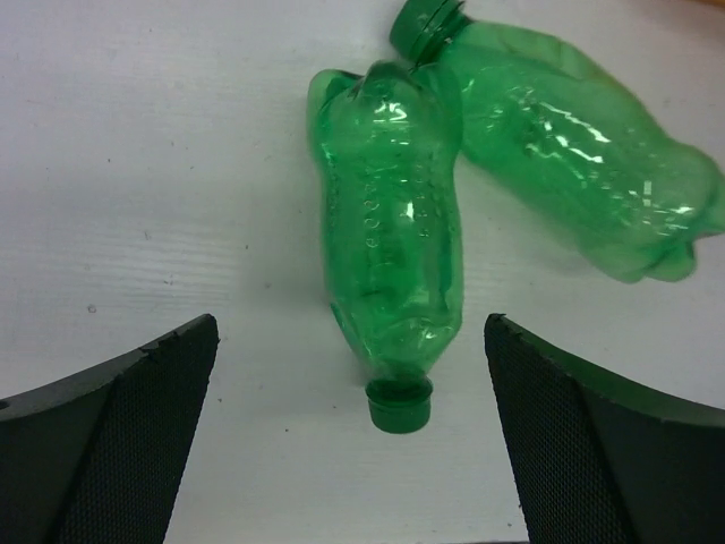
- Is a rightward sweep from the image centre the one that risks meeting the green bottle at [552, 125]?
= yes
- To reach the green bottle at [552, 125] from the image centre, should the gripper move towards or away from the image's right edge?
= towards
